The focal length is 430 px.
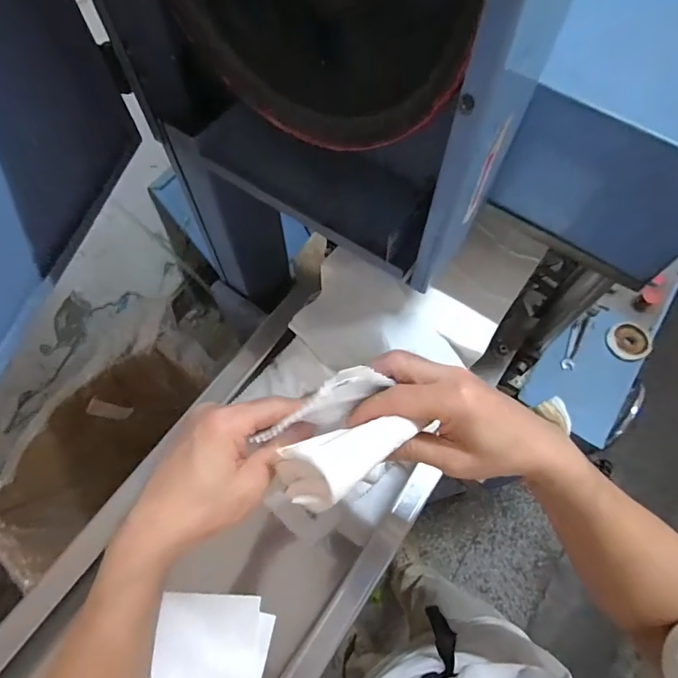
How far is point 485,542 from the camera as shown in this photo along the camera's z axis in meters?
1.386

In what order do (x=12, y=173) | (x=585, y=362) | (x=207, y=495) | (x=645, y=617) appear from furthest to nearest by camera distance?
(x=585, y=362) → (x=12, y=173) → (x=645, y=617) → (x=207, y=495)

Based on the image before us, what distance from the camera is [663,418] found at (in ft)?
5.391

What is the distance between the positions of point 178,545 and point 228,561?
542 mm

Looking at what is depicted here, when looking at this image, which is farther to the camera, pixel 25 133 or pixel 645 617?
pixel 25 133

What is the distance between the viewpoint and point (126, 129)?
1.768 feet

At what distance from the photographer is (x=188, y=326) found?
5.701 ft

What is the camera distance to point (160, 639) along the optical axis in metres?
0.463

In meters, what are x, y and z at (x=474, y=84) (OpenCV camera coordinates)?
(0.083, -0.153, 0.275)

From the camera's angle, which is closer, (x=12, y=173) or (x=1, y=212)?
(x=12, y=173)

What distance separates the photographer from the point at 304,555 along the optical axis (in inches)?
29.60

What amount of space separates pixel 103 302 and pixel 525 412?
1.426 m

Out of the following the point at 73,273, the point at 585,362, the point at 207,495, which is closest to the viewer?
the point at 207,495

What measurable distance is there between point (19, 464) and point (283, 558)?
0.476 meters

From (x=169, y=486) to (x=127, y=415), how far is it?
707 mm

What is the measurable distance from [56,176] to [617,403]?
0.919 m

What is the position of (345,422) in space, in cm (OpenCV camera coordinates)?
(0.5, 6.2, 31.1)

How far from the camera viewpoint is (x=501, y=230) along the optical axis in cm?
59.2

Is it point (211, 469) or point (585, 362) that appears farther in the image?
point (585, 362)

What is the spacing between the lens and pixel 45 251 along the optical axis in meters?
0.474

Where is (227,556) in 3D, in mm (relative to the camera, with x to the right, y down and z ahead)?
(-193, 380, 724)

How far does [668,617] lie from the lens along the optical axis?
0.310m

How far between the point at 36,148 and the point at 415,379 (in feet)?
1.425
